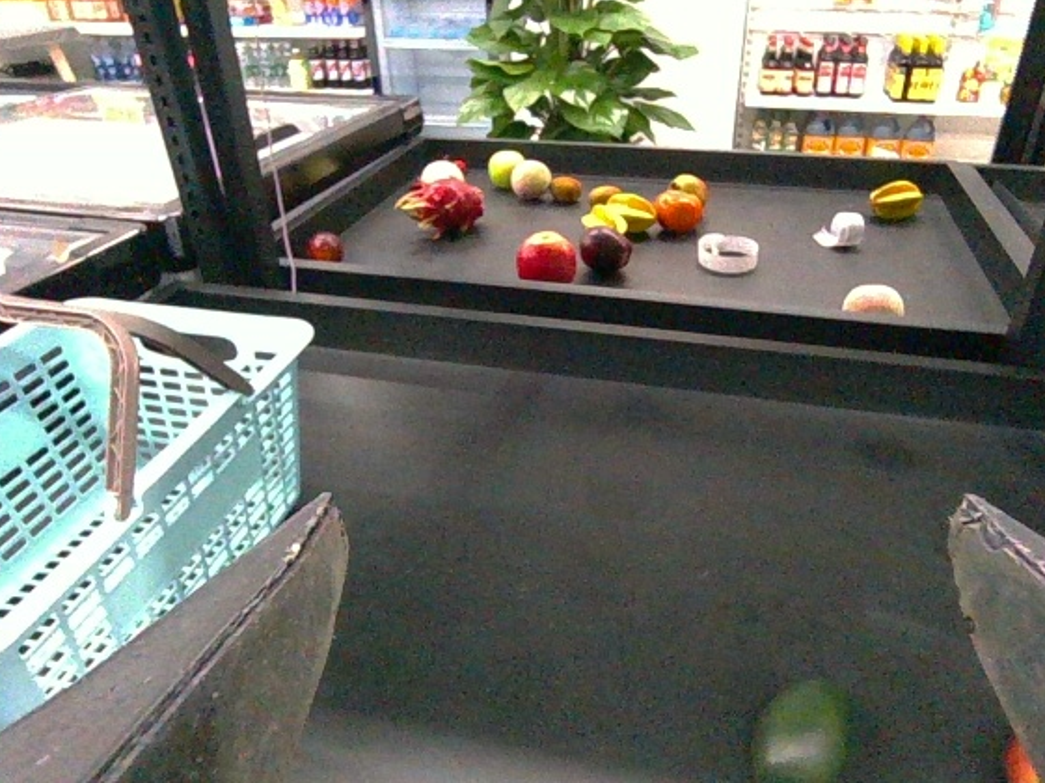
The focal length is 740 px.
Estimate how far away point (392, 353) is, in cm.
97.0
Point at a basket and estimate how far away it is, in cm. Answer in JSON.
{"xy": [159, 485], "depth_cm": 47.4}
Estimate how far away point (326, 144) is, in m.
1.38
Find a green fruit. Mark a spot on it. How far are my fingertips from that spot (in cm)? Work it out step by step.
Where the fingertips would meet: pixel (627, 511), depth ≈ 10.0 cm
Green fruit: pixel (800, 729), depth ≈ 48.1 cm
Forward = object depth - fingertip depth = 48.1 - 10.0 = 38.1 cm
Right of the fingertips ≈ 14.3 cm
Down from the fingertips ≈ 22.9 cm
Distance = sqrt(forward^2 + right^2 + down^2) = sqrt(38.1^2 + 14.3^2 + 22.9^2) = 46.7 cm
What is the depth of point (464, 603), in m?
0.63
